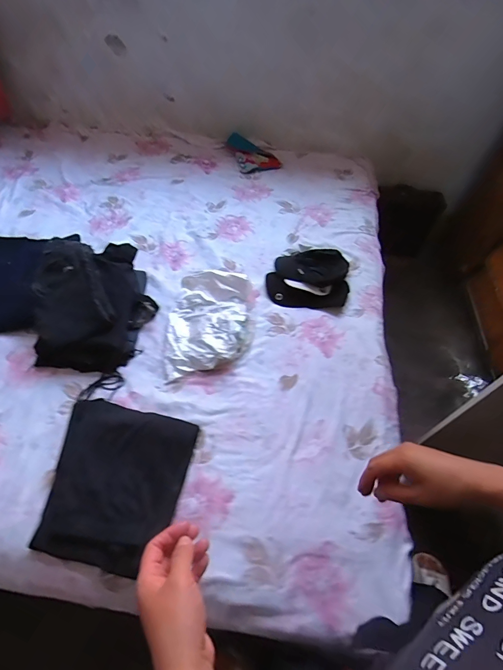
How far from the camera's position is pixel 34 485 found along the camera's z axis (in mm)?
806

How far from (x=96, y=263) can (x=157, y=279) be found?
0.226 metres

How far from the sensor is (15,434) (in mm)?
882

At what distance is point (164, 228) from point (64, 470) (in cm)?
93.0

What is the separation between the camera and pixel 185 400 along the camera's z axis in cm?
94.5

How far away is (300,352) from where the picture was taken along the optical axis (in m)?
1.064

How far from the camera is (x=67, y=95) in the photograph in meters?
1.676

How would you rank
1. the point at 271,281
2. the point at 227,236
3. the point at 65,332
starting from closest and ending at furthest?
the point at 65,332
the point at 271,281
the point at 227,236

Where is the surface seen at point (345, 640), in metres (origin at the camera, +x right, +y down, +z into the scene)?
(0.187, 0.610, 0.696)

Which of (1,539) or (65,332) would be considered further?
(65,332)

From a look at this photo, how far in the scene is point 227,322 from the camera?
102.1 cm

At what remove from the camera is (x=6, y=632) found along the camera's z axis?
1185mm

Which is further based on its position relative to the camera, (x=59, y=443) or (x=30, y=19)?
(x=30, y=19)

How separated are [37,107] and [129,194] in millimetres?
796

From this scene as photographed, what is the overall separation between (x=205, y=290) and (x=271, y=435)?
506 millimetres

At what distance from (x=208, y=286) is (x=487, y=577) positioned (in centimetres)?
98.2

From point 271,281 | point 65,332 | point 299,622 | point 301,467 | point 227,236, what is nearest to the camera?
point 299,622

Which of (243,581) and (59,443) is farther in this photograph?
(59,443)

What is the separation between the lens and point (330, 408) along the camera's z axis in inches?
38.25

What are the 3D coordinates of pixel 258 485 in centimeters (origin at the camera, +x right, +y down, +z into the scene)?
(1.8, 35.7, 82.7)

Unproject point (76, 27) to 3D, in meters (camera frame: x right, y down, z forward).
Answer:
(-0.737, -1.293, 1.467)

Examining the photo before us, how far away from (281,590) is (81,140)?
2.049 metres

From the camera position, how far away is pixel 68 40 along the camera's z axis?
1.508 meters
